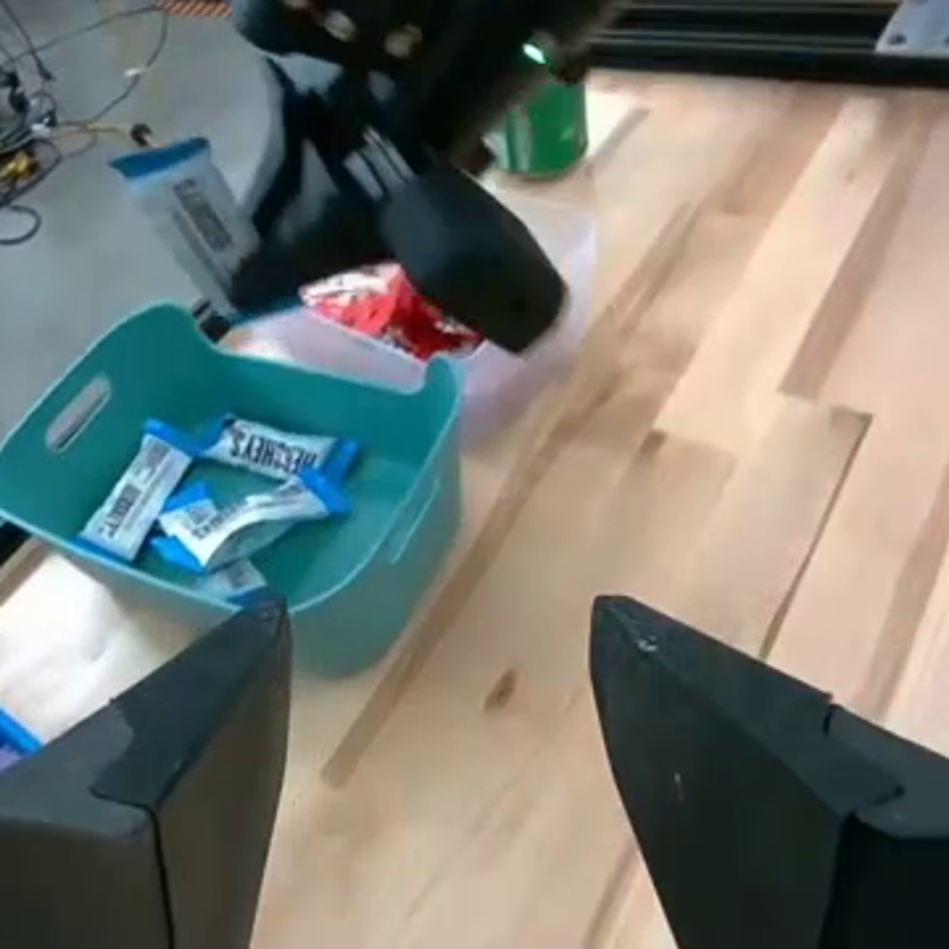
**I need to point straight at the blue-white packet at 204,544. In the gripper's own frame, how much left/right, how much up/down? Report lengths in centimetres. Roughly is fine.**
left: 8 centimetres / down: 10 centimetres

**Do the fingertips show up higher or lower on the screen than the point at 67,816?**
higher

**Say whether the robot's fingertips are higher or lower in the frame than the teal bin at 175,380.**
lower

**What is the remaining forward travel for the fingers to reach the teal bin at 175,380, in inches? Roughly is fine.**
14 inches

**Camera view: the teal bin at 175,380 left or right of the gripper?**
left

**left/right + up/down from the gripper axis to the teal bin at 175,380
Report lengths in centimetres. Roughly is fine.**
left: 11 centimetres / down: 5 centimetres

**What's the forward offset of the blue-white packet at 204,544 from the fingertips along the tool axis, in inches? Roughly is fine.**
10 inches

